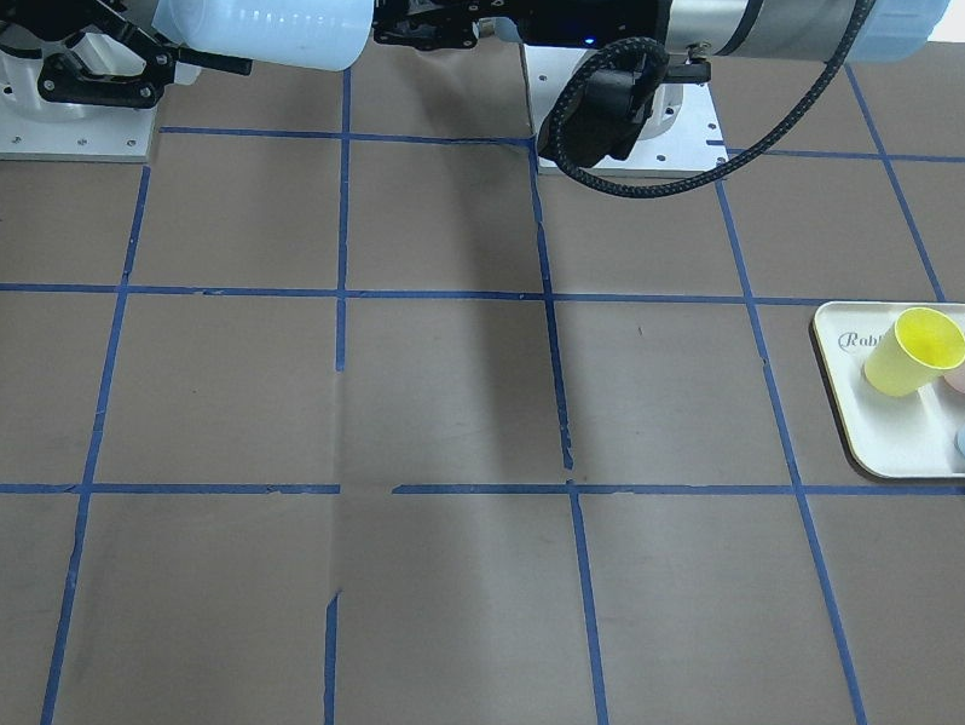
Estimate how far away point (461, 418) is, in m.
0.899
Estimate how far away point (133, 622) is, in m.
0.779
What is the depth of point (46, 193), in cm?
102.4
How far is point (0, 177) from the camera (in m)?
1.033
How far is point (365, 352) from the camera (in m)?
0.934
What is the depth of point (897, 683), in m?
0.781
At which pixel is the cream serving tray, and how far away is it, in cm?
(914, 435), 90.7 cm
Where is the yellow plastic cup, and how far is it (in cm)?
(920, 344), 92.0 cm
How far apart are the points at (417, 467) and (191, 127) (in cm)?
54.7
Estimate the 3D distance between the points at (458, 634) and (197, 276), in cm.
49.5
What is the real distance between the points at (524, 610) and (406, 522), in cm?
14.0
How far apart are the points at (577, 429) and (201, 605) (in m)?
0.421
